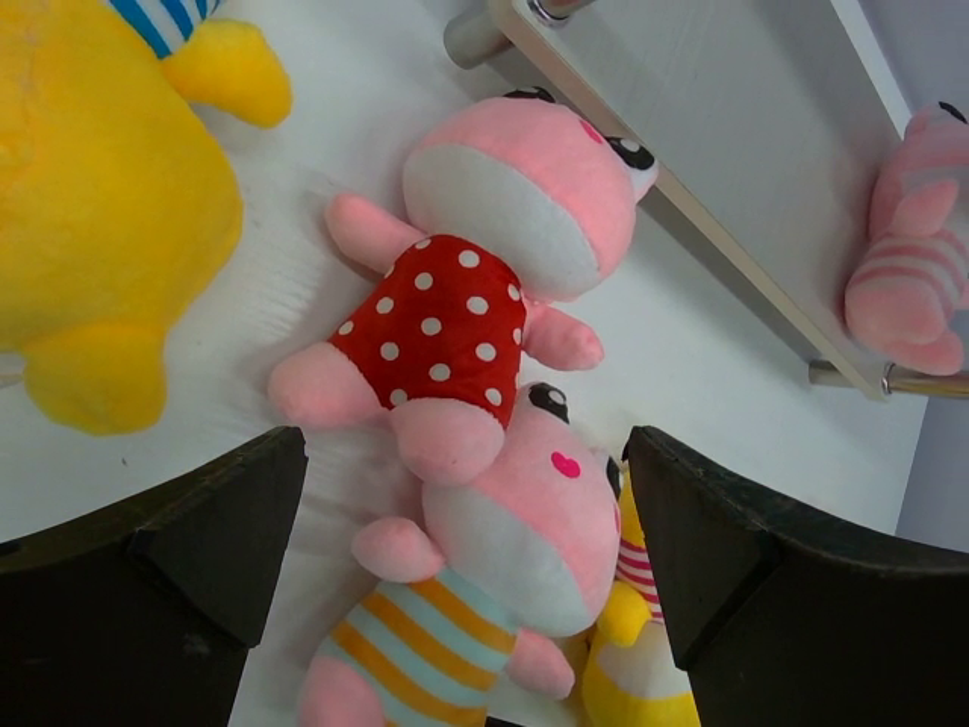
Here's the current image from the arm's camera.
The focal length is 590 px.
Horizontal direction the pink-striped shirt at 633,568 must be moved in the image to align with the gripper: left.
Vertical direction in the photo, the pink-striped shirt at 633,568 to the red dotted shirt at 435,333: up.
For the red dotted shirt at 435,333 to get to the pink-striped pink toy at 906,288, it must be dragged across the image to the right.
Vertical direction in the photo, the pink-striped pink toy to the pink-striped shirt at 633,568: down.
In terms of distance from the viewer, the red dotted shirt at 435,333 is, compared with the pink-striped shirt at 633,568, closer.
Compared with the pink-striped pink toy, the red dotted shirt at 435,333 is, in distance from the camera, closer.
